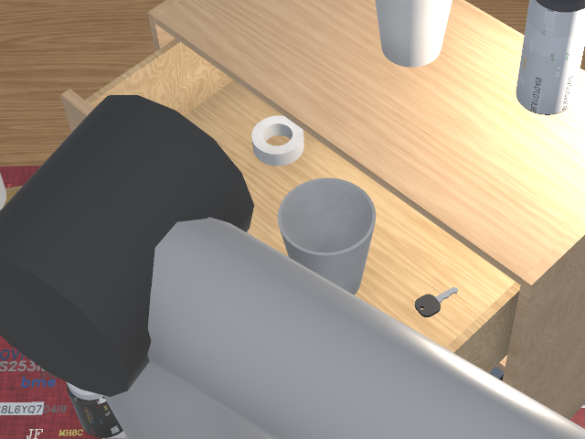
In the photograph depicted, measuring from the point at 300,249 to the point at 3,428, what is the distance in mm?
549

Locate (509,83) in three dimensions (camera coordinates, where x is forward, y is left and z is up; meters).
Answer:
(1.088, -0.206, 0.129)

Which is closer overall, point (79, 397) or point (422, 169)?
point (422, 169)

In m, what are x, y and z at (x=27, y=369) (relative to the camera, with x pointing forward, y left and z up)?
(1.431, 0.330, -0.187)

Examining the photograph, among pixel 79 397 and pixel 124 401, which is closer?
pixel 124 401

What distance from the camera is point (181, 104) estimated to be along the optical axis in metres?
1.26

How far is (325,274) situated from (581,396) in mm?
437

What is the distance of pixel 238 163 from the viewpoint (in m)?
1.23

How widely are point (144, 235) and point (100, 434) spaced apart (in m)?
0.87

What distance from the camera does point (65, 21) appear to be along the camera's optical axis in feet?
10.10

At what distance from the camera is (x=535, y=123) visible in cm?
105.6

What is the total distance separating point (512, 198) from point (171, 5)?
0.41m

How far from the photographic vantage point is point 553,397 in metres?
1.23

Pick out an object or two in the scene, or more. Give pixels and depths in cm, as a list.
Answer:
- cup [329, 229]: 112.1 cm
- key [432, 303]: 110.2 cm

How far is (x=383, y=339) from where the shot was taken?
0.53 meters

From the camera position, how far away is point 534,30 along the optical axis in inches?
38.97

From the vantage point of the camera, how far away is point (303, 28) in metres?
1.15

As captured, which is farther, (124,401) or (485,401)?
(124,401)
